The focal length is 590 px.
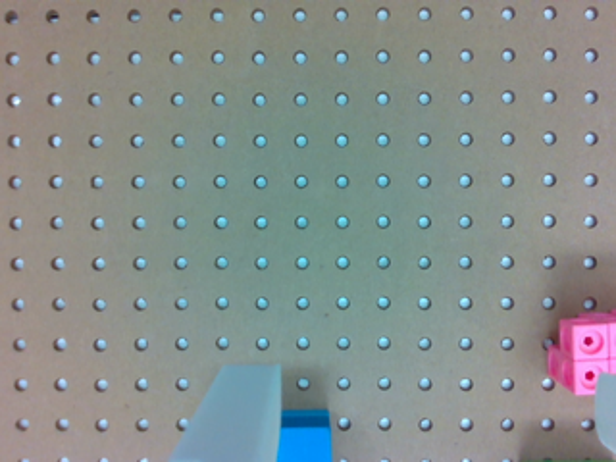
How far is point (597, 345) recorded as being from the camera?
325mm

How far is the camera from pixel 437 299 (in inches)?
14.21

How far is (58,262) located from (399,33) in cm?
24.8

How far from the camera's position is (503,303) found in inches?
14.30

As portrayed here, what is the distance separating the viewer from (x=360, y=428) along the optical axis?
36.4cm

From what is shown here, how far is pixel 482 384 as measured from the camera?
363 millimetres

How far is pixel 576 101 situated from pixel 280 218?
0.19 metres

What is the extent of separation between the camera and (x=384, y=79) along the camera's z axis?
1.172 feet

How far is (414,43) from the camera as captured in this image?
357 millimetres

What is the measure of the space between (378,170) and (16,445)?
27.9cm

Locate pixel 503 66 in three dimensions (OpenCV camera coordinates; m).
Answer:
(0.116, -0.098, 0.357)

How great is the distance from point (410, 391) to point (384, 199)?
4.69 inches

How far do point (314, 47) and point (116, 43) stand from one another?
0.12m

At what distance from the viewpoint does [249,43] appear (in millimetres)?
357

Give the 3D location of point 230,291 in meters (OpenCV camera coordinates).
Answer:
(-0.048, 0.038, 0.361)

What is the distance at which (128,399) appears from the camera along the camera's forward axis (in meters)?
0.36

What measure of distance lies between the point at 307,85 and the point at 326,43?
0.03 m

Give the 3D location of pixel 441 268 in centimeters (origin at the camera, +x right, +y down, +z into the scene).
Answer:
(8.1, 2.4, 36.0)
